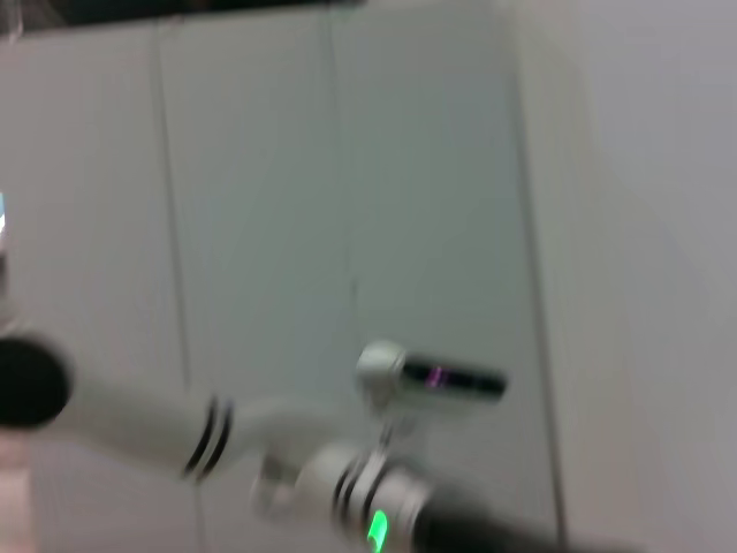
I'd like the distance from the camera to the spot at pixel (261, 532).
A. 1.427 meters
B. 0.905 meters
A
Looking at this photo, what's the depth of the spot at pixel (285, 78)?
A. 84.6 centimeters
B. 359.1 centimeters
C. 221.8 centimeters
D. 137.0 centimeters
D
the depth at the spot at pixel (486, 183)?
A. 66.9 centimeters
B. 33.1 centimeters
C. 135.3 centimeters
C
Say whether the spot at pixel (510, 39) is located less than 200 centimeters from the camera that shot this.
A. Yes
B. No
A
